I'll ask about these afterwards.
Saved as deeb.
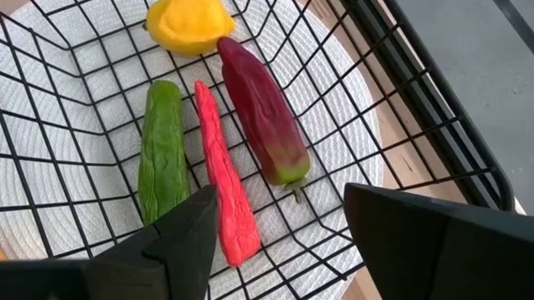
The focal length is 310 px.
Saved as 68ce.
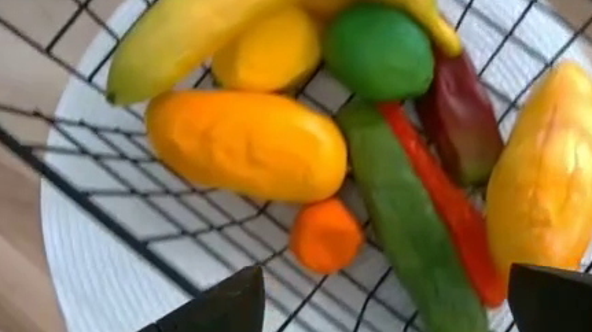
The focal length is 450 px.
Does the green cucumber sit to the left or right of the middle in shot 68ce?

right

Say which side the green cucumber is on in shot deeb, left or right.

left

